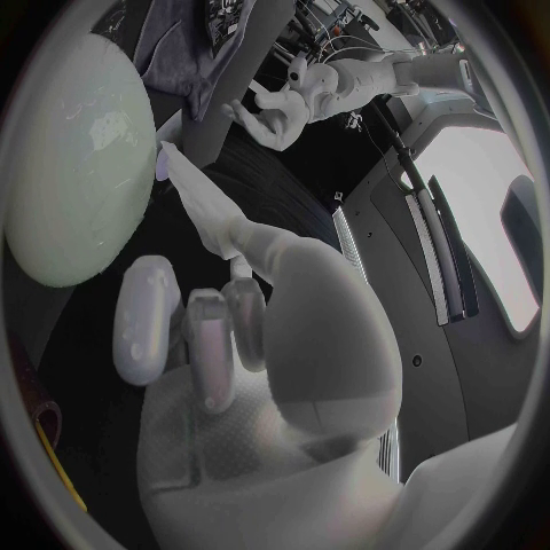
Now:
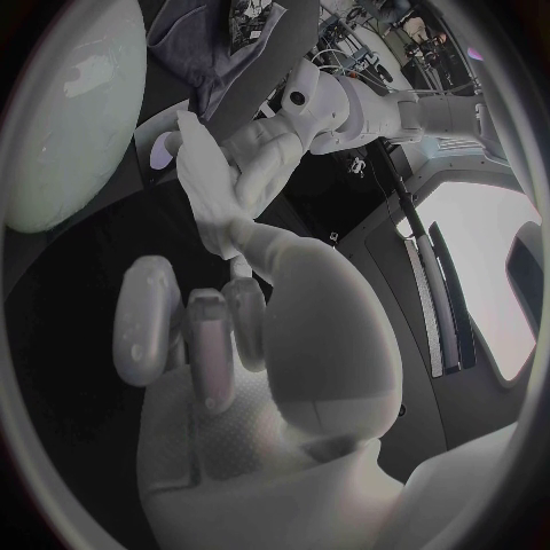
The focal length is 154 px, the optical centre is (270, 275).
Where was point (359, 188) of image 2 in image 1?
[359, 143]
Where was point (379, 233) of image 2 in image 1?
[382, 187]
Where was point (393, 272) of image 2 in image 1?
[401, 224]
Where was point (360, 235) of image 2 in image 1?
[365, 191]
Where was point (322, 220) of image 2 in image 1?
[325, 182]
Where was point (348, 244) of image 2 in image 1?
[354, 201]
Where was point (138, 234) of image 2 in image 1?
[151, 241]
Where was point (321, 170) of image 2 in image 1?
[317, 131]
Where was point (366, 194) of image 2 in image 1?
[366, 148]
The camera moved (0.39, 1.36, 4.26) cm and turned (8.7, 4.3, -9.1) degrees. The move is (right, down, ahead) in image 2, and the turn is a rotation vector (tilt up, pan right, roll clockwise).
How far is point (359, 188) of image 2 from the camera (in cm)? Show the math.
Match in image 1: (359, 143)
Lens distortion: too large to triangulate
Depth ≈ 223.1 cm
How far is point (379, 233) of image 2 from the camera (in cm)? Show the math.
Match in image 1: (382, 187)
Lens distortion: too large to triangulate
Depth ≈ 192.0 cm
